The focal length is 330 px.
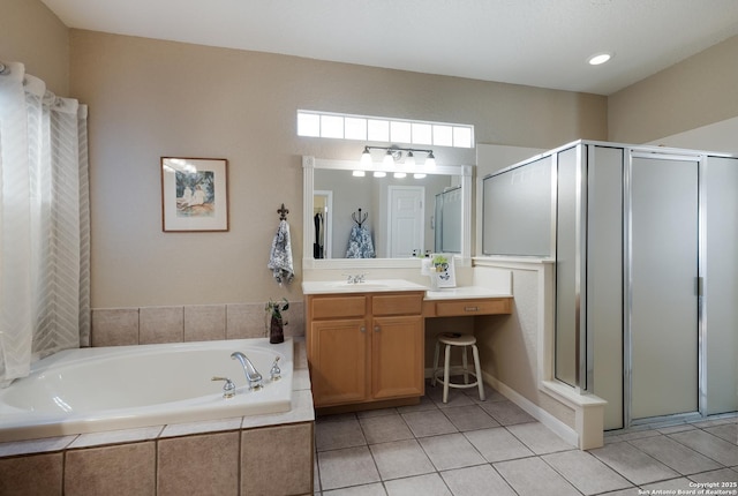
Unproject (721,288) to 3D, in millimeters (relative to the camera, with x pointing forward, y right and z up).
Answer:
(2223, 2398, -279)

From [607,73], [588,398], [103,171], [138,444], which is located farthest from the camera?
[607,73]

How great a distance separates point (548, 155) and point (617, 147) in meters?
0.38

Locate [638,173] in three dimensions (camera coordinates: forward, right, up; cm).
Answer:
(209, 172, 48)

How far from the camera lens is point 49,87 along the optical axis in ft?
6.98

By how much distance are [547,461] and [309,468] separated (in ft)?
4.32

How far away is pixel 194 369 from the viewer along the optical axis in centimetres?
222

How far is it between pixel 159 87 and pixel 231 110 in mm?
517

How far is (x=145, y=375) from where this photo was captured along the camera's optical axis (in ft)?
7.00

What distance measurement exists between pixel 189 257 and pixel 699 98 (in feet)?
13.7

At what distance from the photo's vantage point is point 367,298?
90.6 inches

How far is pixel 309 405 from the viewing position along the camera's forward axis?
1570mm

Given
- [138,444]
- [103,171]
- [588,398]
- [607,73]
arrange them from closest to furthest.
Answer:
[138,444]
[588,398]
[103,171]
[607,73]

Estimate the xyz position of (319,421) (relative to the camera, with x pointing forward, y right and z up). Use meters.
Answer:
(2.25, -0.34, -1.20)

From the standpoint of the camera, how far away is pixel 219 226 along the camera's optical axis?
2553 millimetres

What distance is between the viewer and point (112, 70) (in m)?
2.37

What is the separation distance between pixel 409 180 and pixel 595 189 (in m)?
1.41

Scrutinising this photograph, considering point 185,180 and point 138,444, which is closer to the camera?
point 138,444

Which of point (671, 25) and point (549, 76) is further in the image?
point (549, 76)

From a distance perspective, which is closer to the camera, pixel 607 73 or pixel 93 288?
pixel 93 288

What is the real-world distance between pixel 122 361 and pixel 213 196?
4.16 feet

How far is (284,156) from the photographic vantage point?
2.65 meters

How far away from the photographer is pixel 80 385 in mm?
1941
